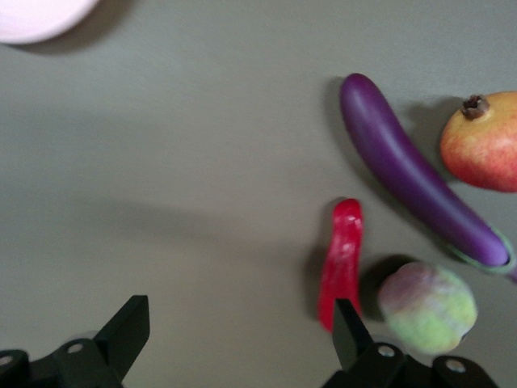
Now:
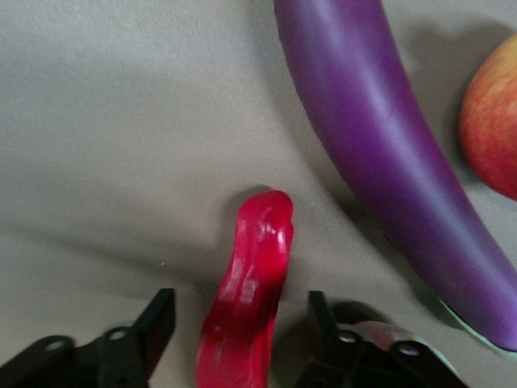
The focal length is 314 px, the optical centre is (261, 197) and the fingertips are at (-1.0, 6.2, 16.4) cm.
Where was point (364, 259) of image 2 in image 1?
[402, 229]
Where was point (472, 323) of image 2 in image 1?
[469, 254]
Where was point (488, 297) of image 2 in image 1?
[474, 240]
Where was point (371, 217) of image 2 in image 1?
[402, 206]
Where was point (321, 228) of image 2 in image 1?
[375, 214]
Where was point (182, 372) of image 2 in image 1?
[305, 308]
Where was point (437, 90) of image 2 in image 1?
[428, 134]
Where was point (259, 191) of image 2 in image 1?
[341, 200]
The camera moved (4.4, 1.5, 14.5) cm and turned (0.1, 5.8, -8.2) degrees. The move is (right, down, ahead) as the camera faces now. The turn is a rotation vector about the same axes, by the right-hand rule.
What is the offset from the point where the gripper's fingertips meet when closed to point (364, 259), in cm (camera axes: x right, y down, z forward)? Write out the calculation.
In image 1: (402, 229)
Lens distortion: small
Corrected for the turn = (402, 229) rotated by (-0.1, -5.8, 8.2) degrees = (360, 245)
Shift in y = 245 − 259 = -14 px
Pixels from centre = 245 − 197 = 48 px
Depth = (focal length × move down − pixels from centre × move ahead) ÷ shift = (314 × 1.5 − 48 × 14.5) ÷ (-14) = (471 − 696) ÷ (-14) = -225 ÷ (-14) = 16.1 cm
Right of the camera = (x − centre x) × depth ÷ focal length = (364 − 261) × 16.1 ÷ 314 = 5.3 cm
Down from the camera = (y − centre y) × depth ÷ focal length = (259 − 197) × 16.1 ÷ 314 = 3.2 cm
From the fingertips = (right, down, depth) − fingertips = (5.3, 3.2, 16.1) − (-1.0, 6.2, 16.4) = (6.3, -3.0, -0.3) cm
If I closed now, would that point be between the fingertips? no
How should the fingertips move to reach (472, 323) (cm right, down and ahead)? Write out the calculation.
In image 1: (469, 254)
Lens distortion: small
Corrected for the turn = (469, 254) rotated by (-0.1, -5.8, 8.2) degrees = (417, 277)
Shift in x = 417 − 472 = -55 px
Pixels from centre = 417 − 261 = 156 px
Depth = (focal length × move right − pixels from centre × move ahead) ÷ shift = (314 × 4.4 − 156 × 14.5) ÷ (-55) = (1381.6 − 2262) ÷ (-55) = -880.4 ÷ (-55) = 16.0 cm
Right of the camera ≈ 10.9 cm
Down from the camera ≈ 6.5 cm
From the fingertips = (right, down, depth) − fingertips = (10.9, 6.5, 16.0) − (-1.0, 6.2, 16.4) = (11.9, 0.3, -0.4) cm
If I closed now, would that point be between the fingertips? no
